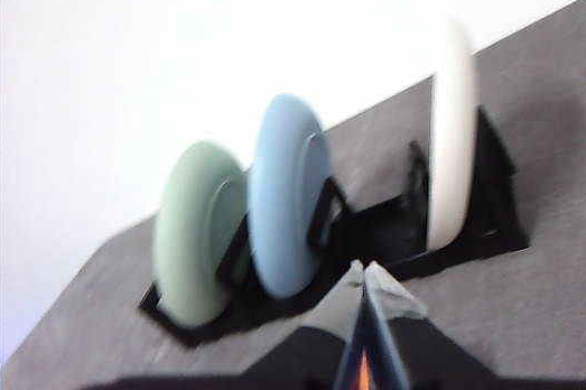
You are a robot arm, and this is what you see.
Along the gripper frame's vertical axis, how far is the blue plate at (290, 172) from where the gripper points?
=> 2.8 inches down
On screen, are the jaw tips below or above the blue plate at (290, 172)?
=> below
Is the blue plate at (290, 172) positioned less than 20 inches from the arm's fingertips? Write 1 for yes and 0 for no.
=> 1
